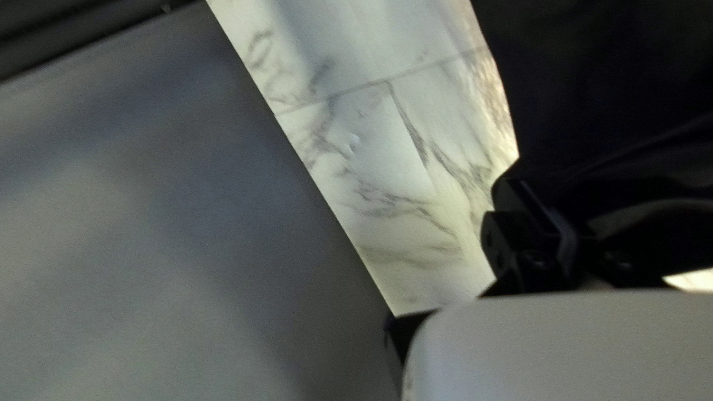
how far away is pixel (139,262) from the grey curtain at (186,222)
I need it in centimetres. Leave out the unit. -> 5.2
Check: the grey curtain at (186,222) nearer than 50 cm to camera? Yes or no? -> Yes.
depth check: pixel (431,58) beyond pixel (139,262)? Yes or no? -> No.
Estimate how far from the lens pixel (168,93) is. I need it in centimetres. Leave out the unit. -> 36.7
